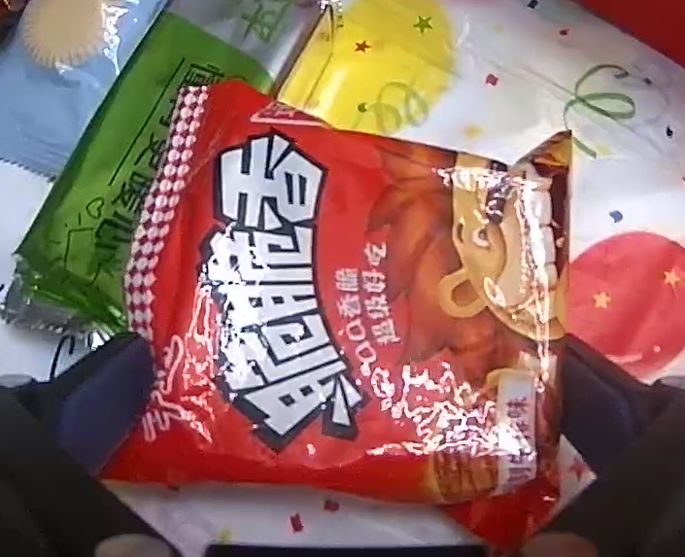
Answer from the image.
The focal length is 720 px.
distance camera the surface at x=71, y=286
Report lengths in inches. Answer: 6.6 inches
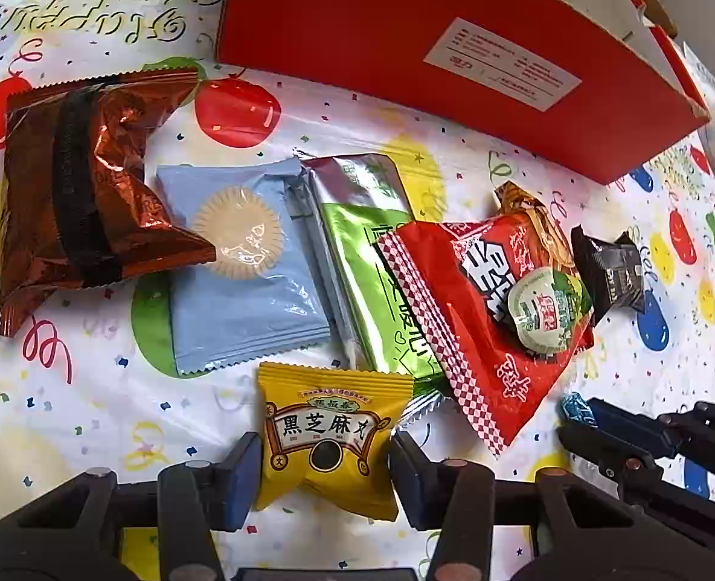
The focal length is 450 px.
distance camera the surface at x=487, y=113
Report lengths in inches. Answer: 9.6 inches
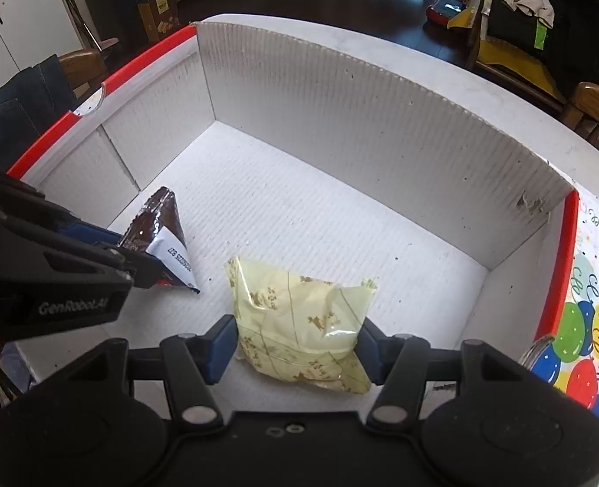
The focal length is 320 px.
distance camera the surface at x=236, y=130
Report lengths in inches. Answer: 11.2 inches
